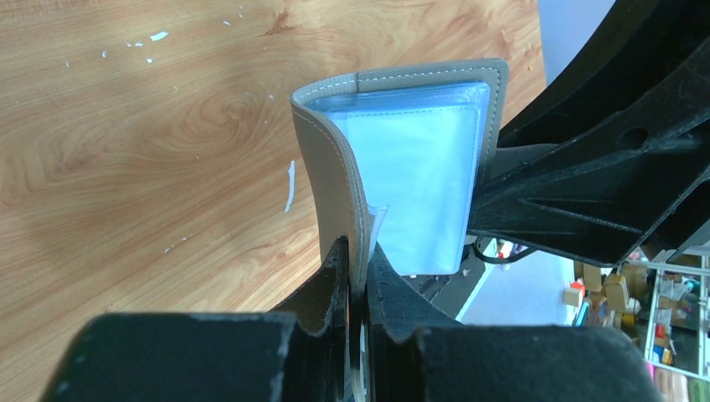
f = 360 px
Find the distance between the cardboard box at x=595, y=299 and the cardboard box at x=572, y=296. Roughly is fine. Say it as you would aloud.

One hundred fifty-seven inches

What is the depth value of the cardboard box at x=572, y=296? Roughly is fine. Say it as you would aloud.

Thirty-one inches

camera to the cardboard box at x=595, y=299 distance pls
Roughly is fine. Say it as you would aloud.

One hundred fifty-eight inches

